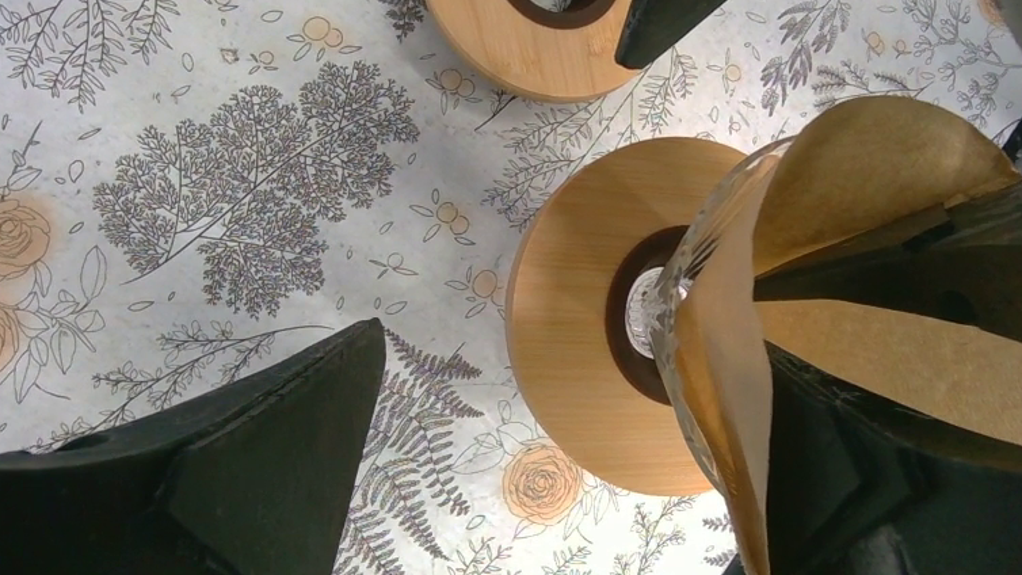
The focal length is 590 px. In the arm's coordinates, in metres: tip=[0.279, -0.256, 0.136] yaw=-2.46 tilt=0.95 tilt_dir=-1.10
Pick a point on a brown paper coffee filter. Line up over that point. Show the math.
Brown paper coffee filter: at (887, 157)
Going straight down, the gripper lands at: (521, 335)
Gap right in the picture ≈ 0.060 m
Gap up in the picture ≈ 0.041 m
Picture right, in the arm's axes = (cos(yaw), sin(yaw)) = (cos(-2.46), sin(-2.46)) = (-0.777, -0.630)
Picture up, in the arm's axes = (-sin(yaw), cos(yaw)) = (0.630, -0.777)
Move = gap right · picture right + gap up · picture up = 0.060 · (-0.777, -0.630) + 0.041 · (0.630, -0.777) = (-0.021, -0.070) m
Goal = tip + move = (0.279, -0.256) + (-0.021, -0.070) = (0.258, -0.326) m
Length of the move = √((-0.021)² + (-0.070)²) = 0.073 m
Lined up before the move (within 0.02 m)? 0.073 ≥ 0.02, so no
